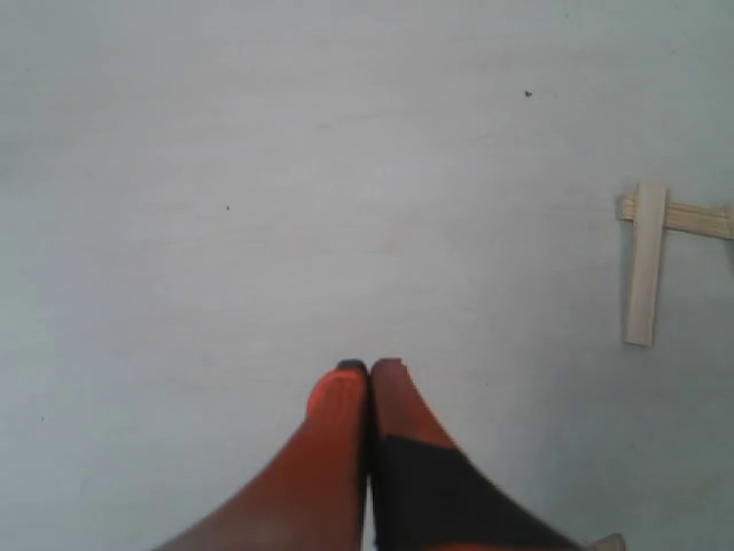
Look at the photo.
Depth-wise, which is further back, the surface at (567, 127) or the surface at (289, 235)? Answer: the surface at (567, 127)
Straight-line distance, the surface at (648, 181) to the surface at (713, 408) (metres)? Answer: 0.159 m
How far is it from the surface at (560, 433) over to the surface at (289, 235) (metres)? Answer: 0.211 m
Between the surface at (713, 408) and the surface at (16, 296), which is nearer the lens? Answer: the surface at (16, 296)
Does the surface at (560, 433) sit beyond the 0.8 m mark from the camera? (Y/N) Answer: N
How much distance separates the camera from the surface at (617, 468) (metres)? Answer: 0.361 m
